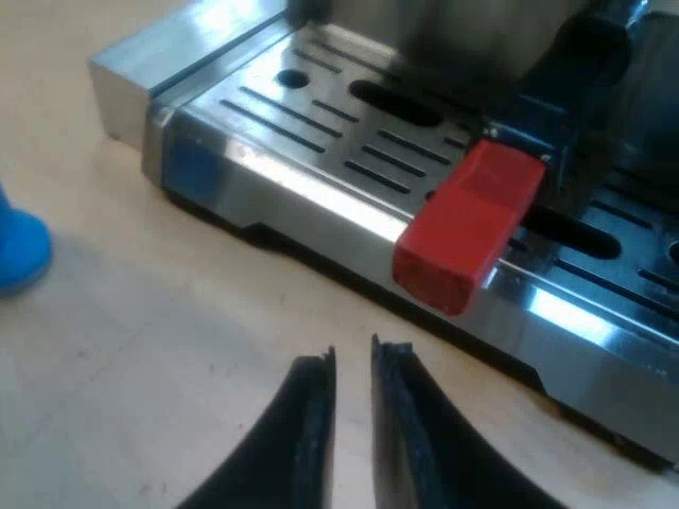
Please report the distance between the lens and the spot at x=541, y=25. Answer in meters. About 0.325 meters
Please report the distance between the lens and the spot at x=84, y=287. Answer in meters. About 0.324 meters
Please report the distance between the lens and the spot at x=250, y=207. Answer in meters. About 0.322 meters
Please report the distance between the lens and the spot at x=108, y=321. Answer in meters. About 0.311 meters
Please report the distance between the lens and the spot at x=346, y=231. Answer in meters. About 0.299 meters
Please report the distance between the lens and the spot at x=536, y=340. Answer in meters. About 0.271 meters
